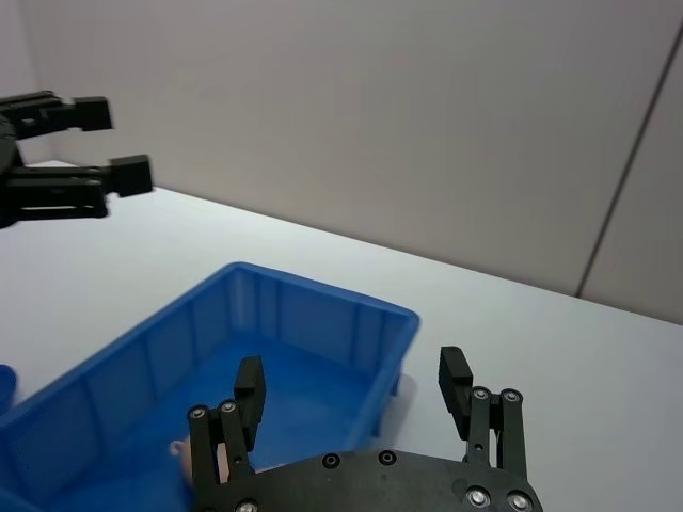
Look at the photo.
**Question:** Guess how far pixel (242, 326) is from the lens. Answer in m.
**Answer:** 0.409m

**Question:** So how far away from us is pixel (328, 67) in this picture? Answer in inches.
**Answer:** 21.7in

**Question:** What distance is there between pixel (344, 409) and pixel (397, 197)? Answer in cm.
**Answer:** 32.6cm

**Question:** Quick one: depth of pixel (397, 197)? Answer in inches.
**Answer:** 22.9in

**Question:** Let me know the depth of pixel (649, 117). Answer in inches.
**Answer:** 16.8in

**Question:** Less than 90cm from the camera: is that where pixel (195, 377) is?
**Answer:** yes

